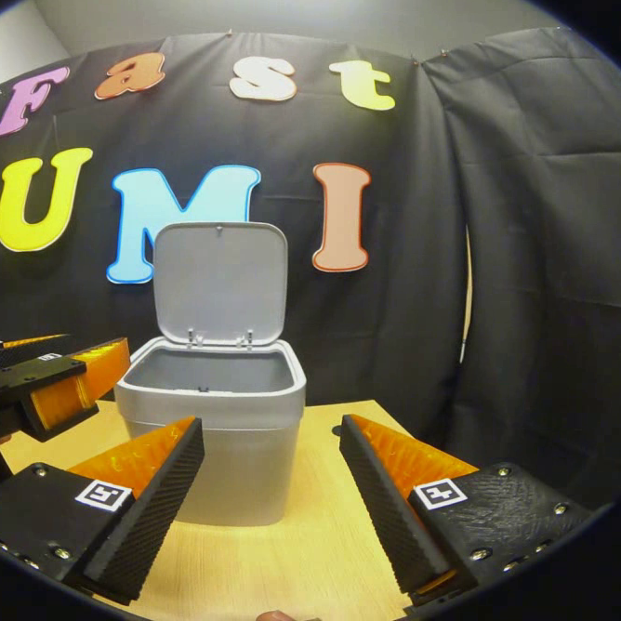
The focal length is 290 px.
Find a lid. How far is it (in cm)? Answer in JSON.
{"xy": [218, 257], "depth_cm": 39.1}
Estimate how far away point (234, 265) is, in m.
0.40
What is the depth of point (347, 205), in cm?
65.9
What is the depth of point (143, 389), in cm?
23.3
